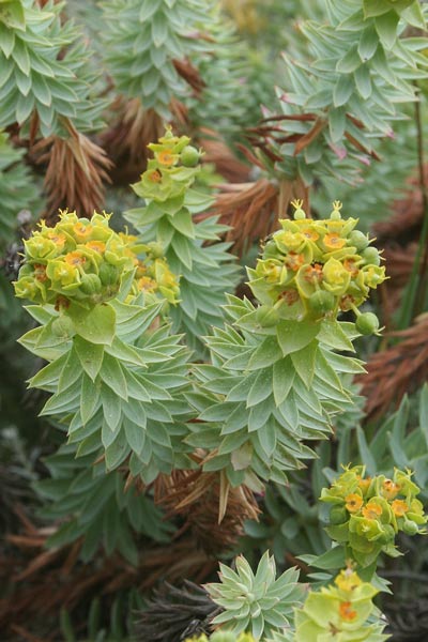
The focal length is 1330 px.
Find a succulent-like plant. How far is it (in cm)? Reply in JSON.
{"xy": [256, 597], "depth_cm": 61.3}
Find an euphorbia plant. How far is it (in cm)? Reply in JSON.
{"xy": [285, 350], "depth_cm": 59.7}
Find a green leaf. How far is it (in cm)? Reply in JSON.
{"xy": [283, 379], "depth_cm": 61.4}
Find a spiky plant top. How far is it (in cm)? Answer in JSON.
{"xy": [107, 342], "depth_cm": 60.4}
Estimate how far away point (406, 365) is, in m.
0.830
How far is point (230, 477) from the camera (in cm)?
65.6
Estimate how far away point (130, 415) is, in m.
0.644
